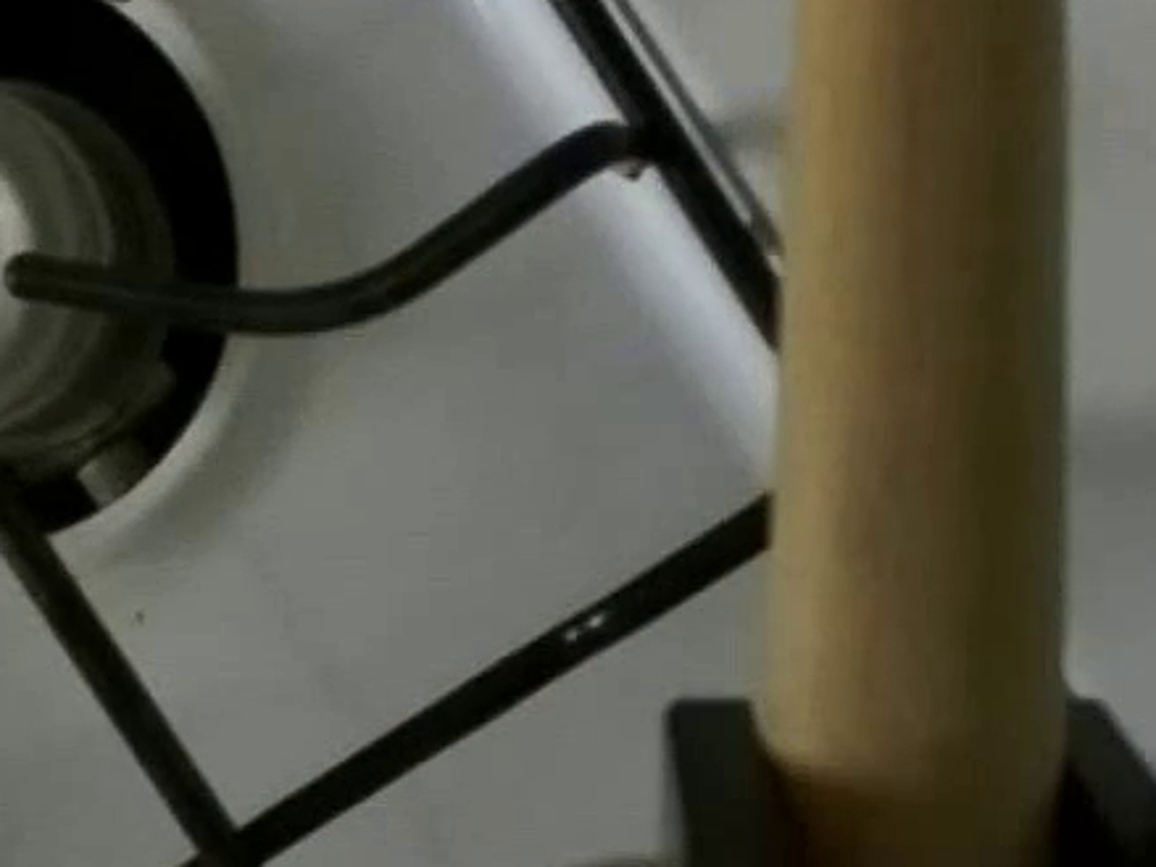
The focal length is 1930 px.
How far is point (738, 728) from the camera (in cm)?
15.7
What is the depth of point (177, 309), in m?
0.28
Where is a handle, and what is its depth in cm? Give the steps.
Location: (917, 465)
Edges: (779, 452), (1063, 453)
Span in the image = √((1063 - 779)² + (453 - 452)²) = 284 px
Actual span ≈ 2.2 cm
Distance from the camera = focal length · actual span / span in the image = 1930 · 2.2 / 284 = 15.0 cm
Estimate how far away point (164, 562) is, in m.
0.34
